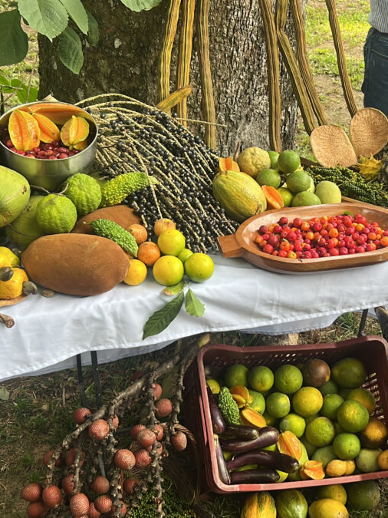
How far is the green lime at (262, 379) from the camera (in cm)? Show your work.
Edge pixels: (261, 365), (261, 393)
Actual size ≈ 10.8 cm
Apparent size = 393 - 365 = 28 px
Focal length ≈ 570 px
Depth = focal length · actual size / apparent size = 570 · 10.8 / 28 = 219.9 cm
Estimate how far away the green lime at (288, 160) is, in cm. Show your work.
Edge pixels: (288, 149), (288, 174)
Actual size ≈ 9.6 cm
Apparent size = 174 - 149 = 25 px
Depth = focal length · actual size / apparent size = 570 · 9.6 / 25 = 218.9 cm
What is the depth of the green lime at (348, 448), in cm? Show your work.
Edge pixels: (332, 446), (361, 446)
Actual size ≈ 10.8 cm
Apparent size = 361 - 332 = 29 px
Depth = focal length · actual size / apparent size = 570 · 10.8 / 29 = 212.3 cm
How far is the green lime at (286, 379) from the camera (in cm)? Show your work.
Edge pixels: (288, 364), (288, 395)
Actual size ≈ 12.2 cm
Apparent size = 395 - 364 = 31 px
Depth = focal length · actual size / apparent size = 570 · 12.2 / 31 = 224.3 cm
